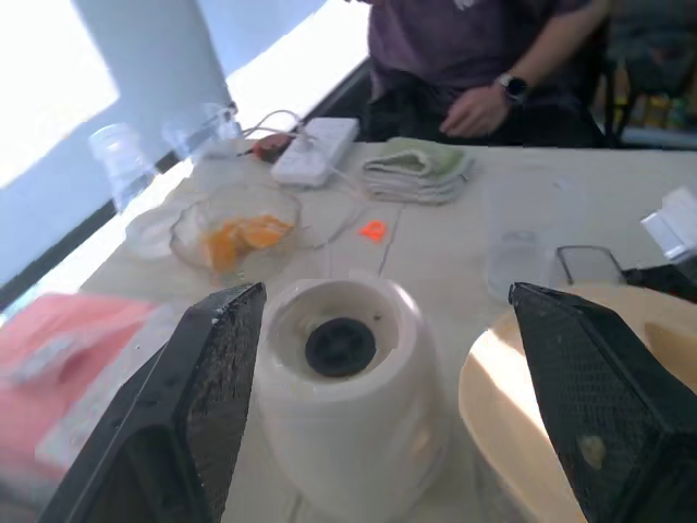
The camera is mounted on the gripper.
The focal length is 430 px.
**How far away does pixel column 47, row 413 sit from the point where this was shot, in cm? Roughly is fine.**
35 centimetres

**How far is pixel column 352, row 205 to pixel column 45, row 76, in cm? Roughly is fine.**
52 centimetres

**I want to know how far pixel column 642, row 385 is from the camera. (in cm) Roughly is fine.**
6 centimetres

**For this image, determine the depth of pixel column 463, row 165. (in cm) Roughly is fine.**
62 centimetres

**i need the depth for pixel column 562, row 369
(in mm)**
79 millimetres

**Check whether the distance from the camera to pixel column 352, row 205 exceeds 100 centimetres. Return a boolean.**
False

